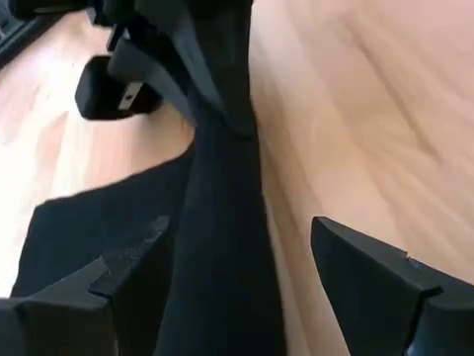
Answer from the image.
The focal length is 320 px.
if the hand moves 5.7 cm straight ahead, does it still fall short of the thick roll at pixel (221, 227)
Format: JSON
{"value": false}
